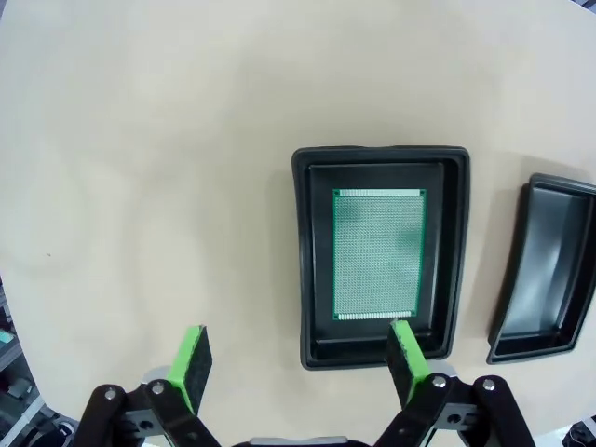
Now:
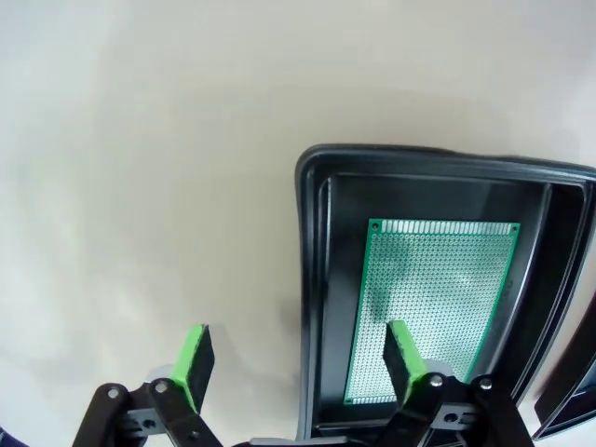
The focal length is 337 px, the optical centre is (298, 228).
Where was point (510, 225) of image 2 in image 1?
[419, 190]
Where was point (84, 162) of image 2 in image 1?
[174, 165]
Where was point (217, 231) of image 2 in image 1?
[251, 201]
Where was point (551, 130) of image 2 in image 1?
[441, 132]
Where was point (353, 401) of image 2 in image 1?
[338, 317]
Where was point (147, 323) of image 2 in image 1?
[205, 265]
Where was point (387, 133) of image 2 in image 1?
[338, 144]
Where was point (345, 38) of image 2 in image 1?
[314, 97]
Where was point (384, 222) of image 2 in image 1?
[341, 190]
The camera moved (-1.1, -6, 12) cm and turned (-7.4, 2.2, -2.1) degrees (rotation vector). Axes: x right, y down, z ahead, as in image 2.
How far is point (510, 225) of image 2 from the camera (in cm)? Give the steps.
Same point in image 1: (419, 190)
Lens distortion: too large to triangulate
Depth ≈ 14.4 cm
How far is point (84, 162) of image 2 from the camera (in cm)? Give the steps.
Same point in image 1: (174, 165)
Lens distortion: too large to triangulate
Depth ≈ 13.4 cm
